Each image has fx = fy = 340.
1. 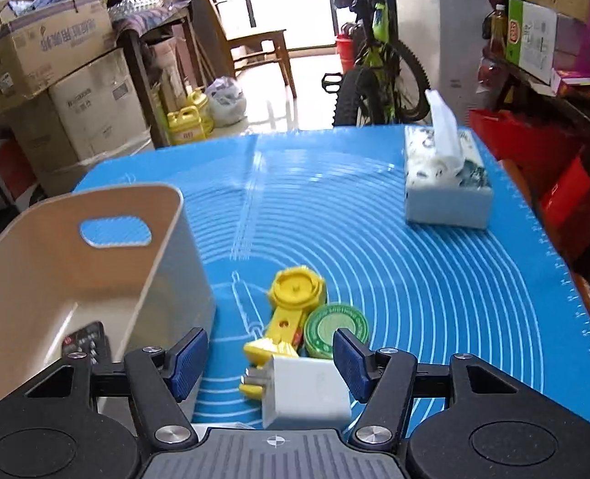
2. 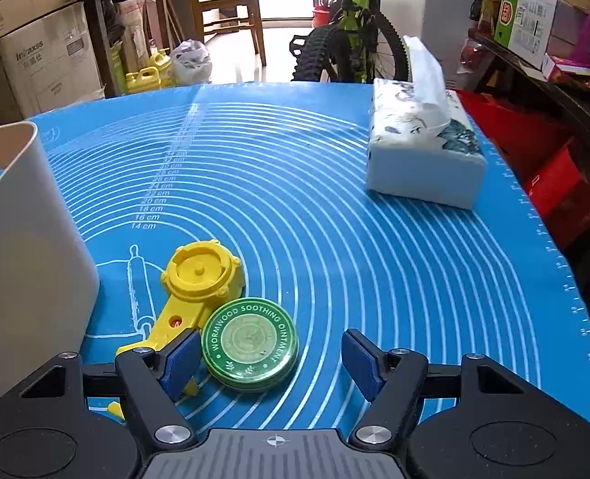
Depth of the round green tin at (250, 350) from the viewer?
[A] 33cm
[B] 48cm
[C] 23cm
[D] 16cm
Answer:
D
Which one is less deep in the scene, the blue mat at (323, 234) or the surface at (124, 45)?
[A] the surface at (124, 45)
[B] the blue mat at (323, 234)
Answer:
B
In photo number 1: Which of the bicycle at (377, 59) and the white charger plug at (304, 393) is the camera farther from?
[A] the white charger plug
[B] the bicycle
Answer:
B
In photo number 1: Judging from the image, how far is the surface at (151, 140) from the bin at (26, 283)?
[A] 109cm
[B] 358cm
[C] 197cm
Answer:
A
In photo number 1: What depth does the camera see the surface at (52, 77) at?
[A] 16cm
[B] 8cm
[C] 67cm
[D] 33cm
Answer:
C
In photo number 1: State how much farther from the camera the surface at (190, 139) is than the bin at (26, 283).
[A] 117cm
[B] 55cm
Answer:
A
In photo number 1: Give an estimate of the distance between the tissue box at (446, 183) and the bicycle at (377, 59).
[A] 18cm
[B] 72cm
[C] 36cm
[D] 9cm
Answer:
B
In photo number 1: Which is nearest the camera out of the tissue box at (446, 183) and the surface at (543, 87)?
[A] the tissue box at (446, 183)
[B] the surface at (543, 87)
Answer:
A
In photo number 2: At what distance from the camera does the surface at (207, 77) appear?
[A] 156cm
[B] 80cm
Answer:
A
